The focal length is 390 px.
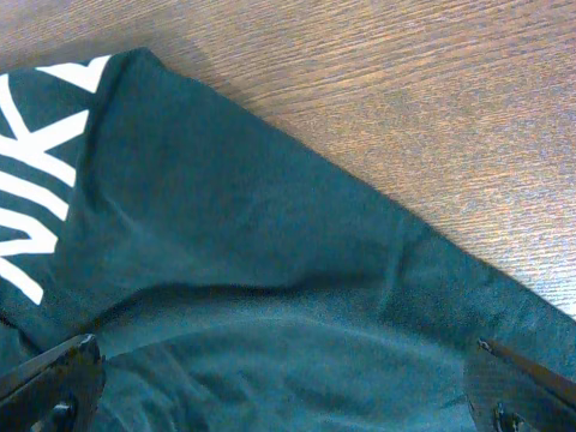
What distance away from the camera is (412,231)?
0.794 ft

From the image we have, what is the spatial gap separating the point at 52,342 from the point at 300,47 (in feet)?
1.003

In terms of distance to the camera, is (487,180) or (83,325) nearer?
(487,180)

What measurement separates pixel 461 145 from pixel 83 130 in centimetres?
26.7

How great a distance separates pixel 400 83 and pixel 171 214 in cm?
18.4

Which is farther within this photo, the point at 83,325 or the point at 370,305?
the point at 83,325

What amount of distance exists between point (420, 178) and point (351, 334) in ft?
0.355

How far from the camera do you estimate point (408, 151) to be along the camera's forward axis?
0.243 m

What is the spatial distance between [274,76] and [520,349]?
0.755 ft

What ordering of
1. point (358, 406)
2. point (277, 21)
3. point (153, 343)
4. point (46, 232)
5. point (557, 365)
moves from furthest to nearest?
point (46, 232) > point (153, 343) > point (277, 21) > point (358, 406) > point (557, 365)

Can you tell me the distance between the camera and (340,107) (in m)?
0.257

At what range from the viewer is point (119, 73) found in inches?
11.28

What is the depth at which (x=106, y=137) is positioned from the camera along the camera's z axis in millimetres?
300

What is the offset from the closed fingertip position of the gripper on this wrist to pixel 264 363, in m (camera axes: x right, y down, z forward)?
(-0.015, 0.067, 0.173)

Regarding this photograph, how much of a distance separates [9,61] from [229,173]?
243 mm

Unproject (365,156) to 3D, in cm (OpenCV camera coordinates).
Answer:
(5.0, -3.8, 25.1)

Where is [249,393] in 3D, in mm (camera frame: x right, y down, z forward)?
(-27, 123, 271)

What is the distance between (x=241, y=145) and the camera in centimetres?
27.6

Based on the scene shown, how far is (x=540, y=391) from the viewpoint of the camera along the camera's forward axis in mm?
69

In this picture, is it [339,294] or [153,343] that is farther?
[153,343]

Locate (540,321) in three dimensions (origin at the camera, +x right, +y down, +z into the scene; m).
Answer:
(0.144, 0.060, 0.221)

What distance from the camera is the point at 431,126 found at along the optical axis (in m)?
0.240

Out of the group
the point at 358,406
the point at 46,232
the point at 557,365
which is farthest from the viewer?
the point at 46,232

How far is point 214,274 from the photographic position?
279 mm

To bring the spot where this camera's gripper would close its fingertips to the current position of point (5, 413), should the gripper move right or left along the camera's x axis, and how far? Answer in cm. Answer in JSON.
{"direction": "left", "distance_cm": 4.5}

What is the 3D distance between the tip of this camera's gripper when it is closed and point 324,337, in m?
0.169

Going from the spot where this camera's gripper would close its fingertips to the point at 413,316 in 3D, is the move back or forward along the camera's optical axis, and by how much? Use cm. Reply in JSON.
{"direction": "forward", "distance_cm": 14.5}
